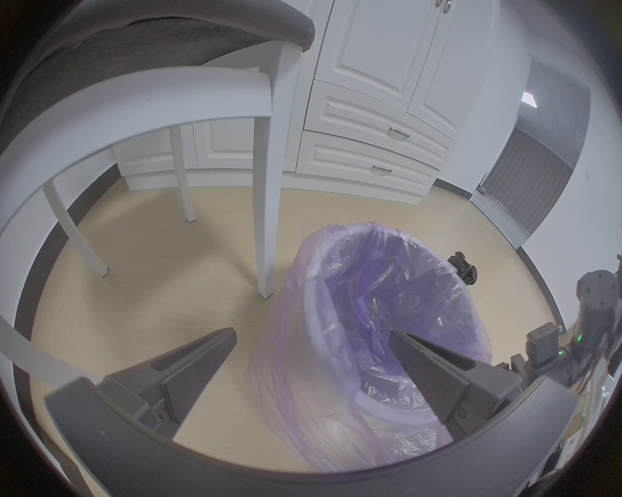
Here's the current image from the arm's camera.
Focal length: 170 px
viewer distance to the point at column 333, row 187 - 77.4 centimetres
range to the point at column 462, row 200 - 151.2 centimetres
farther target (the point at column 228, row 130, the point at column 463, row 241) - The point at column 463, row 241
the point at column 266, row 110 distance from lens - 11.6 centimetres
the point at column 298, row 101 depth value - 45.5 centimetres
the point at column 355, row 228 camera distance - 21.0 centimetres
